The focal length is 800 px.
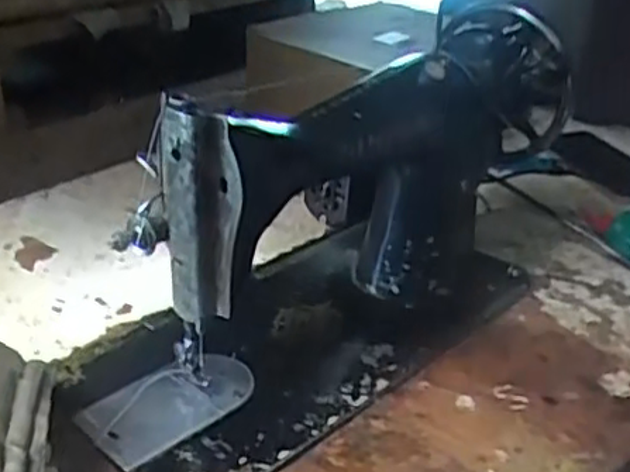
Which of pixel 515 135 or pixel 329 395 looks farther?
pixel 515 135

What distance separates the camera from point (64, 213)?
0.739 m

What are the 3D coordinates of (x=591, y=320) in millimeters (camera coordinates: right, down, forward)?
(216, 66, 626)

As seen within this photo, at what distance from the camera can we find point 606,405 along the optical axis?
54.0 cm

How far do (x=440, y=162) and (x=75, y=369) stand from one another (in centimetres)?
29.7

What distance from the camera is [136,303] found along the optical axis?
0.617 meters

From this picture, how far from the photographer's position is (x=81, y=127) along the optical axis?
1067 millimetres

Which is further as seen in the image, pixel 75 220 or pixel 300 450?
pixel 75 220

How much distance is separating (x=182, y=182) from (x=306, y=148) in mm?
110

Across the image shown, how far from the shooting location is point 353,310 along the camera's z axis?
0.633 meters

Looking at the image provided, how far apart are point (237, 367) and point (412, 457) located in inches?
5.35

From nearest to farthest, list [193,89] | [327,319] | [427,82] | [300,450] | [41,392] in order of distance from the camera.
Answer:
1. [41,392]
2. [300,450]
3. [427,82]
4. [327,319]
5. [193,89]

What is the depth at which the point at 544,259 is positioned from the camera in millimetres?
719

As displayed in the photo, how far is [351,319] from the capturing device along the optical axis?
0.623 meters

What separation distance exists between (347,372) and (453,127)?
0.195m

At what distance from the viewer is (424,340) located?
59.8 cm

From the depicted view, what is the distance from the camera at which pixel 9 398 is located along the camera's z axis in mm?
414

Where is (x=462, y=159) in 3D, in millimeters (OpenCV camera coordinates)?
(112, -58, 609)

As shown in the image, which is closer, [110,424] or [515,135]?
[110,424]

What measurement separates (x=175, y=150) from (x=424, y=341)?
0.250m

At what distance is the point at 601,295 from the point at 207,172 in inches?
14.71

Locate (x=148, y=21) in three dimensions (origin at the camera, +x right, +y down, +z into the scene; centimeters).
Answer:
(-19.1, -24.6, 92.8)

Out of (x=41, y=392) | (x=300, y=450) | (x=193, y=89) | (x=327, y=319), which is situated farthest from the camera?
(x=193, y=89)
